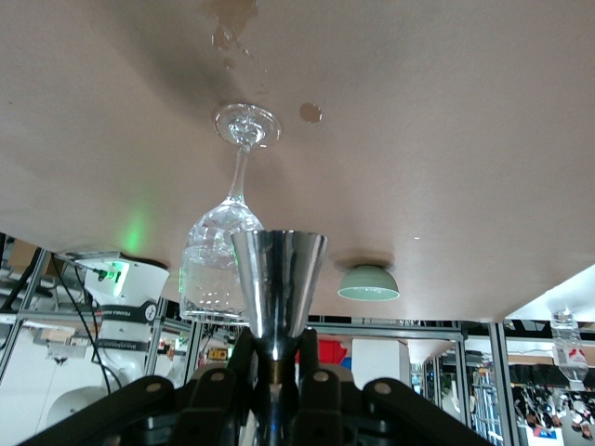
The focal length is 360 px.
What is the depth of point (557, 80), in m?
0.287
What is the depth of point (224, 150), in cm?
41.2
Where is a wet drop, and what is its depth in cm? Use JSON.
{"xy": [310, 111], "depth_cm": 34.4}
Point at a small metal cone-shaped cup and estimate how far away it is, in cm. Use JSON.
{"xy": [280, 262], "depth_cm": 13.2}
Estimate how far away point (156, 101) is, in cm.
34.4
